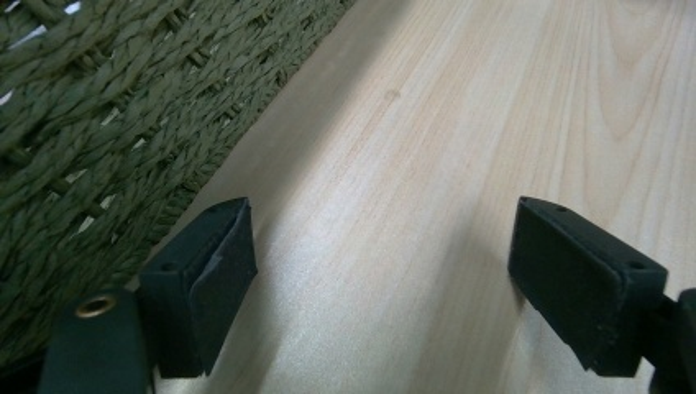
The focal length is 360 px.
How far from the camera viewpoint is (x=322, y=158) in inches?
4.80

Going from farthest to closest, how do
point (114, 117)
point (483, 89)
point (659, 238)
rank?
point (483, 89) > point (659, 238) > point (114, 117)

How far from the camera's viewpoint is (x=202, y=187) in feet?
0.377

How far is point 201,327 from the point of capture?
63mm

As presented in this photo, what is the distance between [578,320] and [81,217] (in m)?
0.107

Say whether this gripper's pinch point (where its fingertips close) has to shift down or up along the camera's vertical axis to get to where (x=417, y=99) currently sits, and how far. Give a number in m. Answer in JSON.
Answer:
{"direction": "up", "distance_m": 0.045}

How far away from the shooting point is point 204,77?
9.7cm

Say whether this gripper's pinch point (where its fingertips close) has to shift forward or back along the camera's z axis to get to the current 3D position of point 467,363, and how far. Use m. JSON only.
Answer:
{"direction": "back", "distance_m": 0.023}

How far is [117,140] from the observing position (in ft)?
0.263

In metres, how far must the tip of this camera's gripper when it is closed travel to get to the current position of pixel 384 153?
0.025

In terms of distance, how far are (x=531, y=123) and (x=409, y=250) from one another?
0.232 feet

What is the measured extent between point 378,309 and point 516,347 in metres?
0.037

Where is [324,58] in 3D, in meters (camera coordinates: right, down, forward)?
(-0.010, -0.057, 0.147)

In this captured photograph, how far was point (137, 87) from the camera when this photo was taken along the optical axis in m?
0.080

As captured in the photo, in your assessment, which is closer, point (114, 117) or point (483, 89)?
point (114, 117)

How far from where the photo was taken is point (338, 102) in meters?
0.135

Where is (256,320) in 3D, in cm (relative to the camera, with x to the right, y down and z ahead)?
(-2.4, 3.3, 9.5)

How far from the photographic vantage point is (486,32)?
6.24 inches

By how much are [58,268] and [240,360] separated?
1.83 inches

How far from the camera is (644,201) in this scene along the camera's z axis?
11.6 cm

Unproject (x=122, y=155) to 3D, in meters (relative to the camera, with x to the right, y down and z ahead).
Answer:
(-0.053, -0.010, 0.083)

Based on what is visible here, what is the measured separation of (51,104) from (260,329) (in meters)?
0.067

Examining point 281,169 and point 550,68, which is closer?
point 281,169

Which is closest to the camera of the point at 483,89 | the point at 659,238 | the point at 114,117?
the point at 114,117

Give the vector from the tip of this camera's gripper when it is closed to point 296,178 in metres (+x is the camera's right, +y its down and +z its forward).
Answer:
(-0.027, -0.014, 0.004)

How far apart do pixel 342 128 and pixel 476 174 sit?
0.162ft

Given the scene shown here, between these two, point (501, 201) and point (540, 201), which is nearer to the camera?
point (540, 201)
